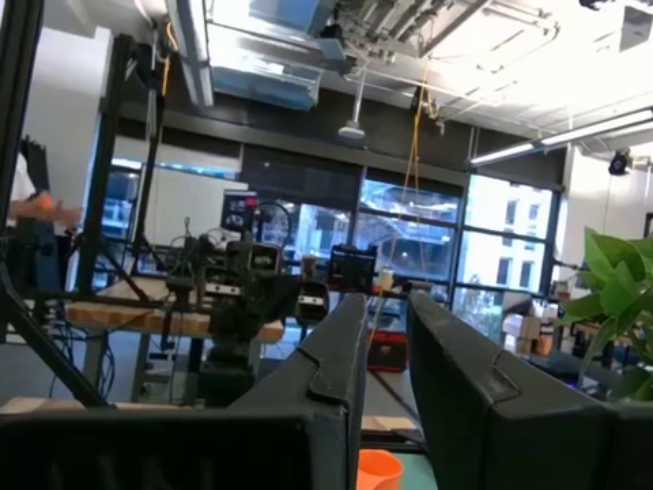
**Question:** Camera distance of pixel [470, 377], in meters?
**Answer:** It's 0.064 meters away.

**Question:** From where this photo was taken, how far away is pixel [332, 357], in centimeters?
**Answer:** Roughly 7.2 centimeters.

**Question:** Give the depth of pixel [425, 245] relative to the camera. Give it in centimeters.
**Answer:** It's about 445.9 centimeters away.

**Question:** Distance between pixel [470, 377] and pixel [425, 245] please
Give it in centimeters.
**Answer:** 450.6 centimeters or so.

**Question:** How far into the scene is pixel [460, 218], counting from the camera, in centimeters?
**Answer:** Close to 450.8 centimeters.

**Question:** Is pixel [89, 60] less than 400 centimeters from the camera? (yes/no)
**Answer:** Yes

